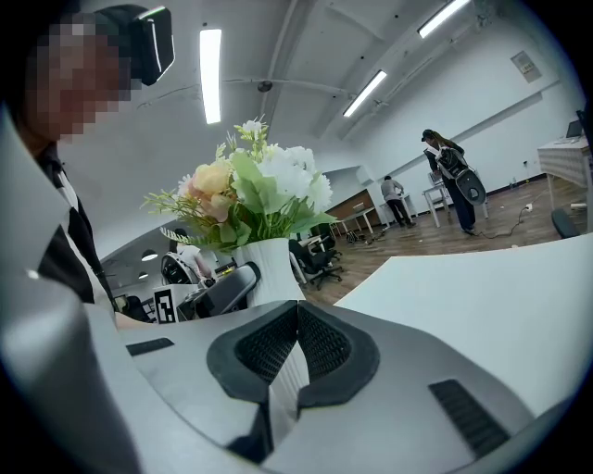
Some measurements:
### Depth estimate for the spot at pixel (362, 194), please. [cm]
401 centimetres

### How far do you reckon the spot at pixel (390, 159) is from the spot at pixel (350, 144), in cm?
126 centimetres

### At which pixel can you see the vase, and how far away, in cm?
(269, 268), 16 centimetres

